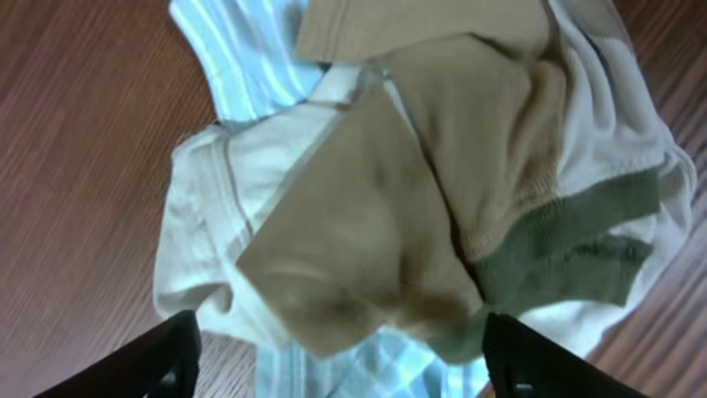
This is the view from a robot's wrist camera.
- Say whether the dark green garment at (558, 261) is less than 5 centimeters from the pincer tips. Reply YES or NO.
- NO
